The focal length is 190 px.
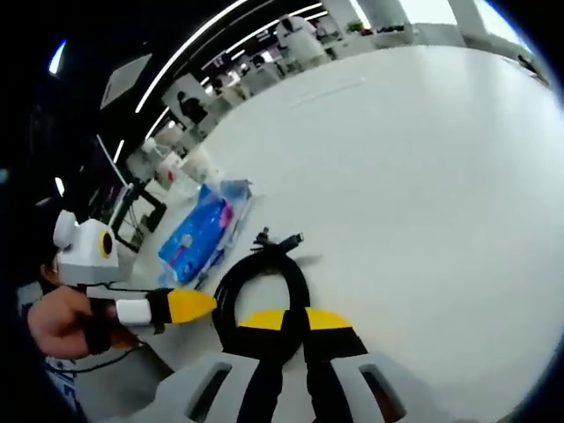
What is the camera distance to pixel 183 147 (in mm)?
3392

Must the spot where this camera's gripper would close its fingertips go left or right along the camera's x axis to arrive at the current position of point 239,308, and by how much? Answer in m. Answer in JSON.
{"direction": "left", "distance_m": 0.060}

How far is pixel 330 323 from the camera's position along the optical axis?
0.274 ft

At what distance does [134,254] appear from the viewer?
1.201 metres

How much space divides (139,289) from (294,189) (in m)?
0.434

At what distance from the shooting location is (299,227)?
0.180m

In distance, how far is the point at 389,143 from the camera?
0.595 ft

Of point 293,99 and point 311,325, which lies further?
point 293,99

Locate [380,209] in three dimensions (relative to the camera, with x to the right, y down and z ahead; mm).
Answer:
(76, -9, 145)

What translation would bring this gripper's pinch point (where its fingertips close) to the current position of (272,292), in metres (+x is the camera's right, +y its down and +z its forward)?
(-0.027, 0.007, 0.026)

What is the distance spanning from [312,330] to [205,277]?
0.559ft

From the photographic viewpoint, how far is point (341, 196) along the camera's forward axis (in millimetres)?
175

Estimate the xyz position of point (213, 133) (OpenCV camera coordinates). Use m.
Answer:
(-0.380, -0.429, 0.795)

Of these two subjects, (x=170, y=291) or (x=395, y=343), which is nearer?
(x=395, y=343)

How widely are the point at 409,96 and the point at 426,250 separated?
0.901ft

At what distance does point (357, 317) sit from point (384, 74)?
509 mm

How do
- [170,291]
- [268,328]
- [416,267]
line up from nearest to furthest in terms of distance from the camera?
[268,328] → [416,267] → [170,291]

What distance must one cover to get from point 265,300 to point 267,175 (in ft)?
0.581

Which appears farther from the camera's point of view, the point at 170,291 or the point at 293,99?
the point at 293,99

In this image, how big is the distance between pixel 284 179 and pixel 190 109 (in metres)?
3.369

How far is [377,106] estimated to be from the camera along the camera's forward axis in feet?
0.780

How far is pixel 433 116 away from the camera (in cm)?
16.6

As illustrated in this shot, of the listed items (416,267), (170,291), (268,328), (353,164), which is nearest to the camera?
(268,328)

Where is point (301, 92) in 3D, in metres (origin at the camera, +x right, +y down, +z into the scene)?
(0.034, -0.385, 0.469)

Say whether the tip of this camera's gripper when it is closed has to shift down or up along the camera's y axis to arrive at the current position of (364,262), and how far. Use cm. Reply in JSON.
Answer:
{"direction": "up", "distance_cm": 2.4}

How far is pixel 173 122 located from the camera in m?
3.644

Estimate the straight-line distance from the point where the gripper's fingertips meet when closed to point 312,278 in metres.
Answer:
0.019
